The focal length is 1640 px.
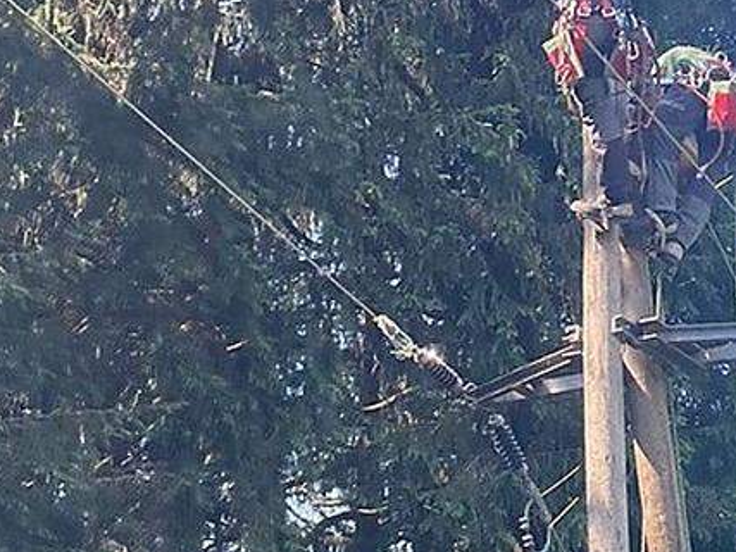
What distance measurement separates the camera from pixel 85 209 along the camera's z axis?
9828mm

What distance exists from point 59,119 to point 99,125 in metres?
0.28

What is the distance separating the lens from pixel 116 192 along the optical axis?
31.6 ft

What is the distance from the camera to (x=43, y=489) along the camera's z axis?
8.63 metres

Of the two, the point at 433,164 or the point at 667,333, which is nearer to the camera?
the point at 667,333

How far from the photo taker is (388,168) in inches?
420

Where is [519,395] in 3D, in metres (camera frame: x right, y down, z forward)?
(0.66, 0.52, 7.08)

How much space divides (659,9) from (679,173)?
4.67 m

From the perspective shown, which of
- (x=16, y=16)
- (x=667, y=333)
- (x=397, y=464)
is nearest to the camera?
(x=667, y=333)

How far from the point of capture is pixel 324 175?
10.1 m

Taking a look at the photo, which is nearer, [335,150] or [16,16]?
[16,16]

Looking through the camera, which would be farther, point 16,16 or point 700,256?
point 700,256

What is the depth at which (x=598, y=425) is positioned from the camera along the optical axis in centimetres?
637

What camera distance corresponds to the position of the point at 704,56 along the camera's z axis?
759 centimetres

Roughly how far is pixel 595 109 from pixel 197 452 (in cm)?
365

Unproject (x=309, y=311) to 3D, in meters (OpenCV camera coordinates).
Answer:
(-0.35, 0.22, 10.08)

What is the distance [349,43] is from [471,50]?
102cm

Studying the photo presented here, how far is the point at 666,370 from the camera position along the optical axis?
675 centimetres

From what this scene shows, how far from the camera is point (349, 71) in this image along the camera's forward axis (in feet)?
34.7

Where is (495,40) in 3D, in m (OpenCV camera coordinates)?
(0.90, -1.65, 11.45)

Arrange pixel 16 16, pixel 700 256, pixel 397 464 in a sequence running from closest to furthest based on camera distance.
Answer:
pixel 16 16
pixel 397 464
pixel 700 256

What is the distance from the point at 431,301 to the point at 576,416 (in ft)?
3.90

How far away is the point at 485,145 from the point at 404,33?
974 mm
